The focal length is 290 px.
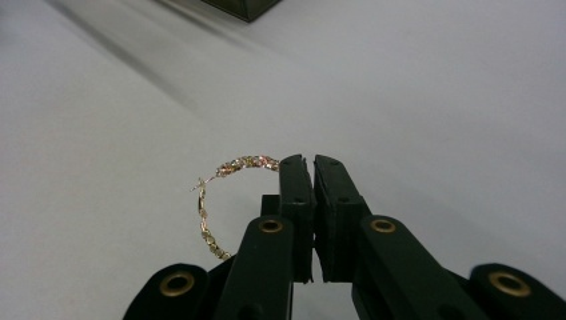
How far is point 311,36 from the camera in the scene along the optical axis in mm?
235

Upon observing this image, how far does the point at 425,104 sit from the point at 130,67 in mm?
230

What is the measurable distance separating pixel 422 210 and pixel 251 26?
0.661ft

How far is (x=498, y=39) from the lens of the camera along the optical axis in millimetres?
211

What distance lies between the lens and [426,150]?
17.0cm

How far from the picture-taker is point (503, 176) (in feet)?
0.515

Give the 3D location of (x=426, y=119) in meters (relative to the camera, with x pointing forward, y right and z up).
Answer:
(0.181, 0.090, 0.025)

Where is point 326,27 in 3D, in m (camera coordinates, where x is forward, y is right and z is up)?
(0.239, 0.036, 0.110)

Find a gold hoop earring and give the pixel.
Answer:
(216,200)

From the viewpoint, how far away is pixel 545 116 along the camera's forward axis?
0.174 metres

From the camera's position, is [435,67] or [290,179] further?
[435,67]

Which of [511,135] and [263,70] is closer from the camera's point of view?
[511,135]

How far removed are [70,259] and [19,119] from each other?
0.451 ft

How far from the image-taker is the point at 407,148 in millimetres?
172

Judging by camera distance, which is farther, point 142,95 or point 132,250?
point 142,95

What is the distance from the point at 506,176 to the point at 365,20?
15.8 centimetres

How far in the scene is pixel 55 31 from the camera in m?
0.283

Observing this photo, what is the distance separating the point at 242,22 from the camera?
25.7cm
